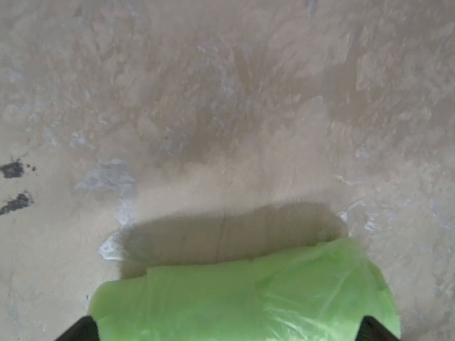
Along the gripper's pointing direction, the green roll lies ahead of the fingertips by 0.02 meters.
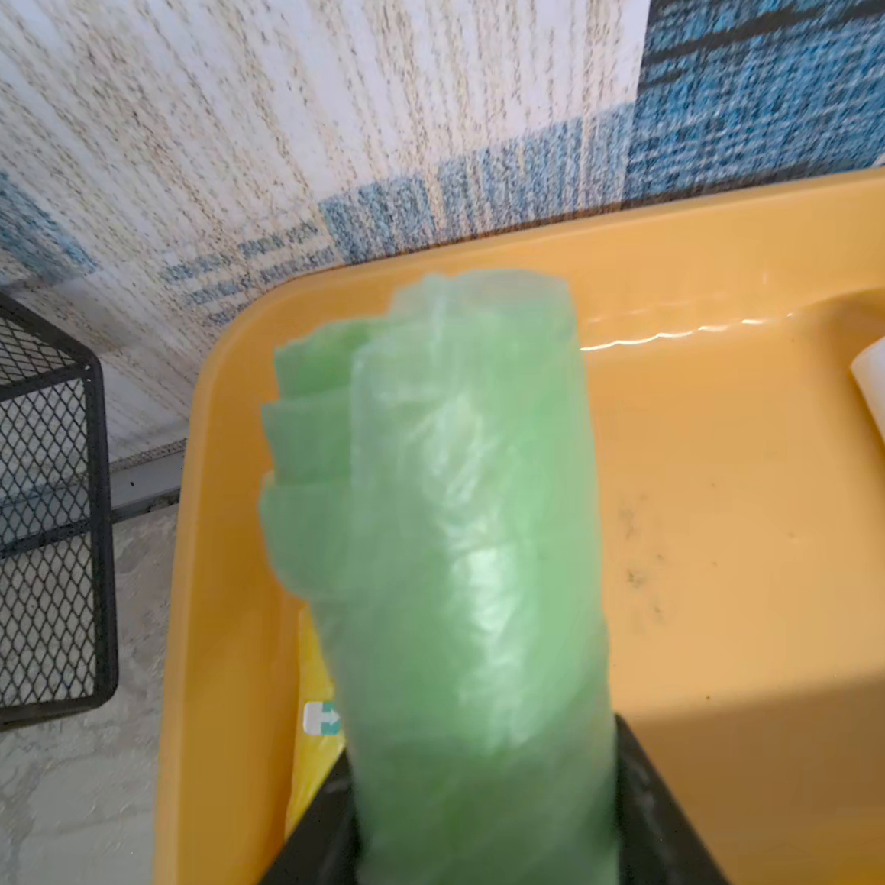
Along the gripper's pointing direction, the orange storage box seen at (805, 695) lies ahead of the fingertips by 0.08 meters.
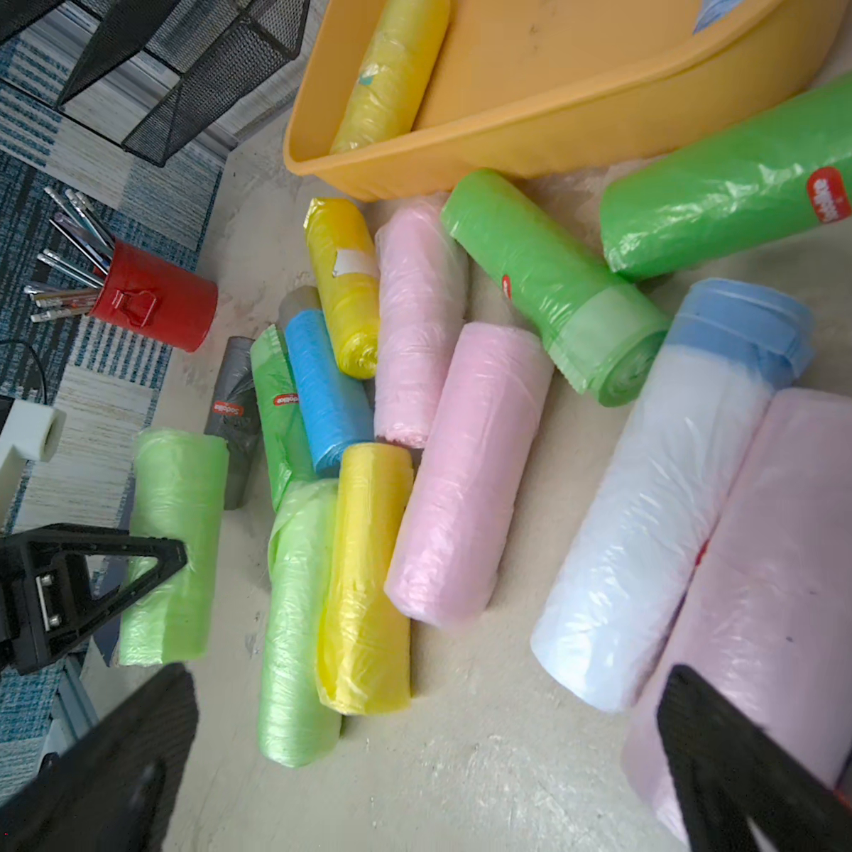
Along the gripper's pointing direction, the pale green roll seen at (300, 729) lies ahead of the fingertips by 0.11 meters.
